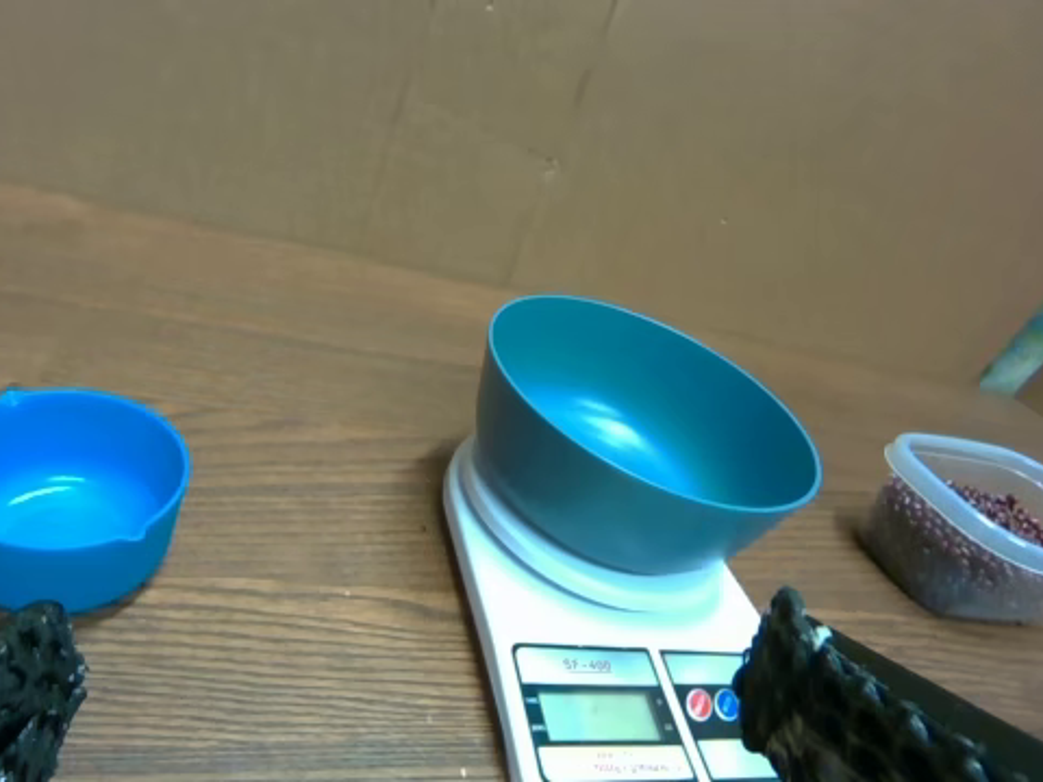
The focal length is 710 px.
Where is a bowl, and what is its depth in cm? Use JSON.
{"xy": [648, 457], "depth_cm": 40.8}
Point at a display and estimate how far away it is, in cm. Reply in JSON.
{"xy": [589, 715], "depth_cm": 27.6}
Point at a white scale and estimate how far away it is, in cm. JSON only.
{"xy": [613, 661], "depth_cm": 29.8}
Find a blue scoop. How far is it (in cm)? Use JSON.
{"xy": [48, 489], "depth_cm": 29.5}
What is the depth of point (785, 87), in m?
0.621
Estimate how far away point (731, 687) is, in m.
0.308
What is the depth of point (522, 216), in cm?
64.0
